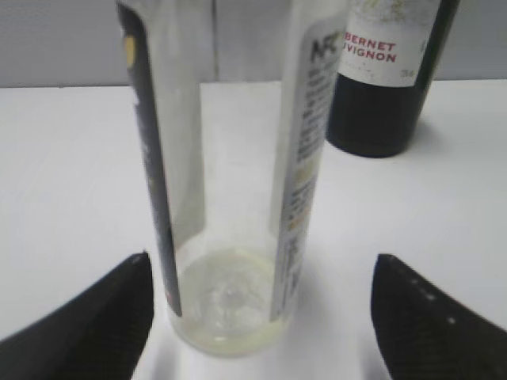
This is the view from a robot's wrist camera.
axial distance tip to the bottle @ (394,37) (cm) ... 10.7
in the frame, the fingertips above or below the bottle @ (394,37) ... below
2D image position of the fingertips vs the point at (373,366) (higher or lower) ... higher
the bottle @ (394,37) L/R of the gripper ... right
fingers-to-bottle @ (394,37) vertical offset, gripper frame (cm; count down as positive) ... -7.0
